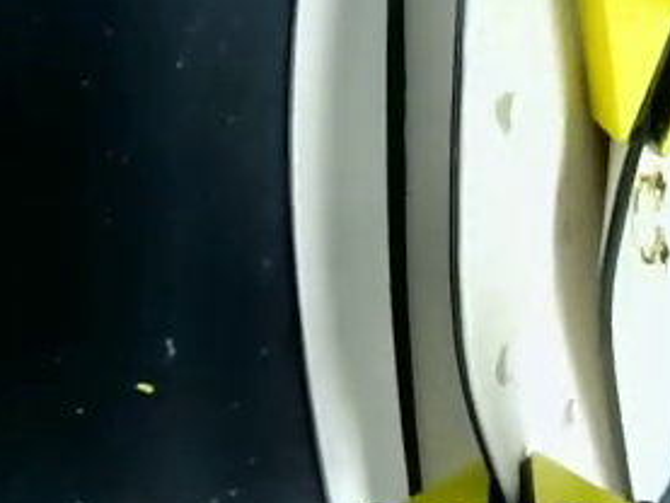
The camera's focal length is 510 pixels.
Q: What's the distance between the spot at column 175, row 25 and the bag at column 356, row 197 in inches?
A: 2.4
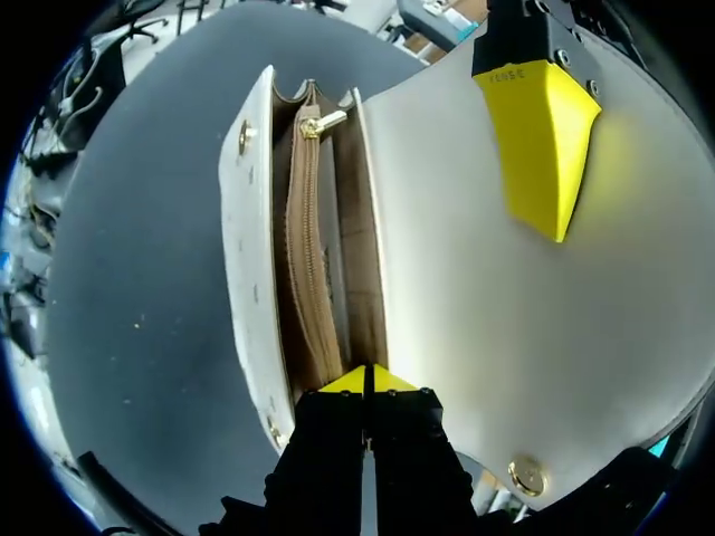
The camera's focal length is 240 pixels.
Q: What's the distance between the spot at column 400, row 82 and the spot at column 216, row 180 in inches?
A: 14.6
